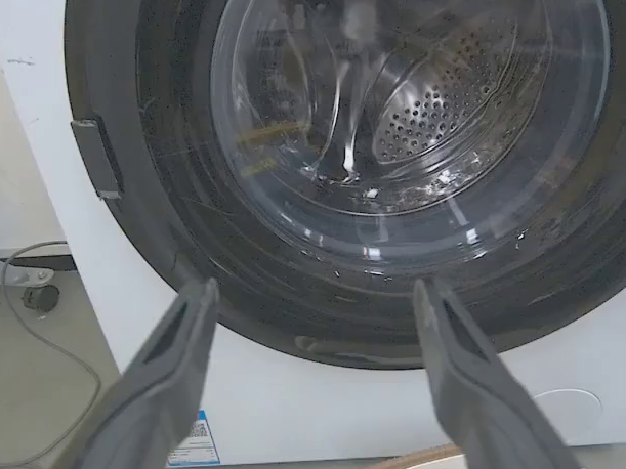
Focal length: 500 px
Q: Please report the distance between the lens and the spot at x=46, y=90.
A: Estimated at 38.5 centimetres.
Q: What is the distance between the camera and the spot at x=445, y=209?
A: The depth is 47.0 centimetres.
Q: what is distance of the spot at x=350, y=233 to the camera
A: I'd estimate 47.7 centimetres.
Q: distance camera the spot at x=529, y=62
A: Close to 40.3 centimetres.
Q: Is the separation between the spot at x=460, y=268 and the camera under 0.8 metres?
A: Yes.
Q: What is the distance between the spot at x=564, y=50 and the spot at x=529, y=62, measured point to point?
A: They're about 2.7 centimetres apart.
